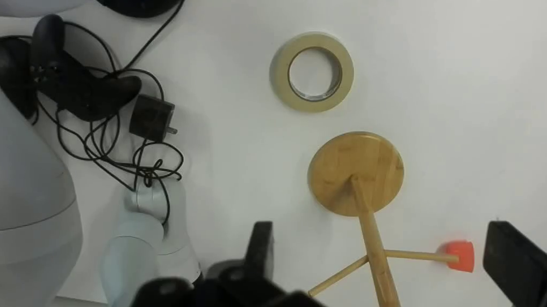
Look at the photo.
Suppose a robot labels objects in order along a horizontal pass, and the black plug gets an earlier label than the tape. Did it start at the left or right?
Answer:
left
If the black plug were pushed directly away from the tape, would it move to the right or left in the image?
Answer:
left
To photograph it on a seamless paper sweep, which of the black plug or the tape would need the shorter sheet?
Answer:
the black plug
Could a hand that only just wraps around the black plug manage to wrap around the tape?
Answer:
no
